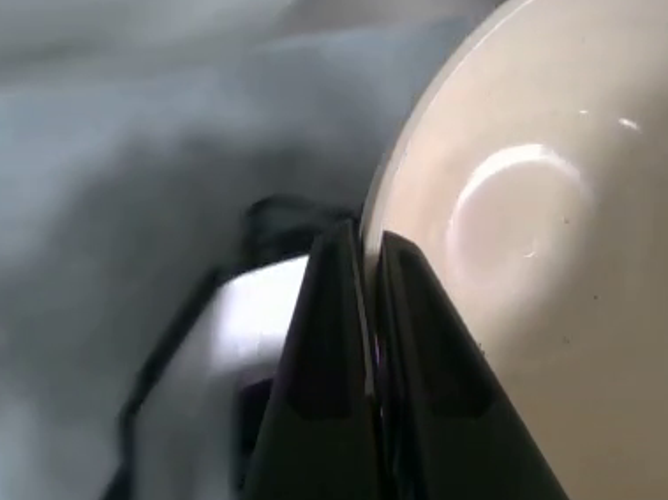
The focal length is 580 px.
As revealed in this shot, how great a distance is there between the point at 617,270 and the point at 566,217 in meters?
0.025

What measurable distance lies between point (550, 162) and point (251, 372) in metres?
0.374

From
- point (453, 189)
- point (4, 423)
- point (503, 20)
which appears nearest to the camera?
point (503, 20)

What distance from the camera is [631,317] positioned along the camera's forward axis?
0.187 m

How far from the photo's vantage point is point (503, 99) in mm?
162

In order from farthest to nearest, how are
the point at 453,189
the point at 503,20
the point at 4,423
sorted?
the point at 4,423
the point at 453,189
the point at 503,20

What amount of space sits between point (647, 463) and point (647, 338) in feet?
0.130

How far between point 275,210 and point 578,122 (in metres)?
0.371

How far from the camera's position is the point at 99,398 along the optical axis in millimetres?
648

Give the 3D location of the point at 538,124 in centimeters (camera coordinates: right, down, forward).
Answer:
(6.1, -3.8, 17.5)

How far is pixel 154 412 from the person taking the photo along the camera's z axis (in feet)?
1.576

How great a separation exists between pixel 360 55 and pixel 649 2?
0.600m

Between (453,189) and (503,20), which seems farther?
(453,189)

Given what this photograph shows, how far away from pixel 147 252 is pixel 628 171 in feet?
1.840

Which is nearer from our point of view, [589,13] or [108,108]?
[589,13]

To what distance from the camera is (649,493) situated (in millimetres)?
161

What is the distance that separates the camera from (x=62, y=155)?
0.607 metres

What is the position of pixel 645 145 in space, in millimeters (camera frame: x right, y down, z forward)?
(96, -32, 178)

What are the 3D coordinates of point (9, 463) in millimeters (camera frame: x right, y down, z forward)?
(-366, 241, 620)

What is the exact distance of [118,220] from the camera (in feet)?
2.088

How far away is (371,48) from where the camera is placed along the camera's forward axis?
28.31 inches

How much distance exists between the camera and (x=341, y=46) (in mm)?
707

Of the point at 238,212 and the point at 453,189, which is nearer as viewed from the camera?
the point at 453,189
